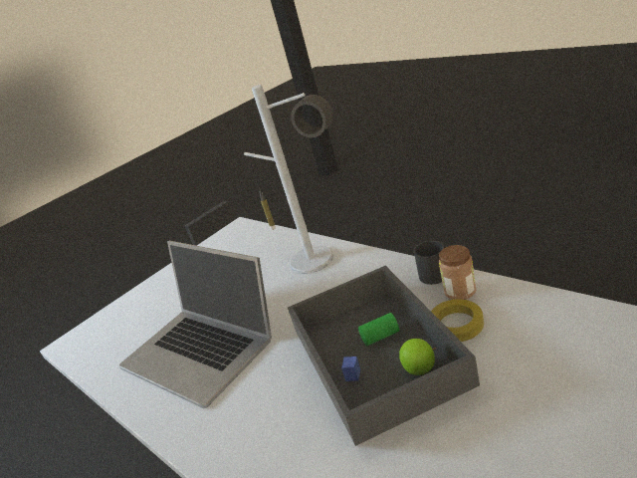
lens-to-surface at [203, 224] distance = 289cm
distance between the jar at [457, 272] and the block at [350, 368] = 33cm
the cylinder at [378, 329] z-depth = 115cm
